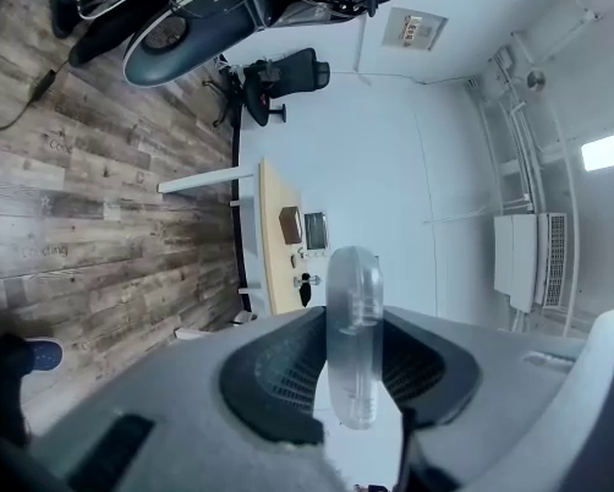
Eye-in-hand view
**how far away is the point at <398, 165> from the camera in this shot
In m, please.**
1.68

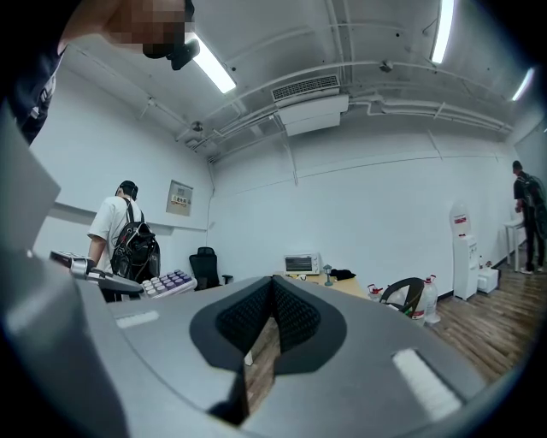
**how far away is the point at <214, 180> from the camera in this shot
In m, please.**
2.70

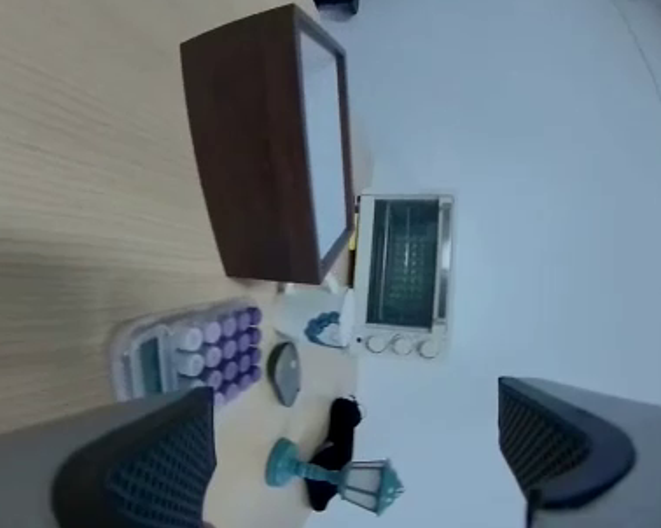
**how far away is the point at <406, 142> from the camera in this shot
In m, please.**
0.91

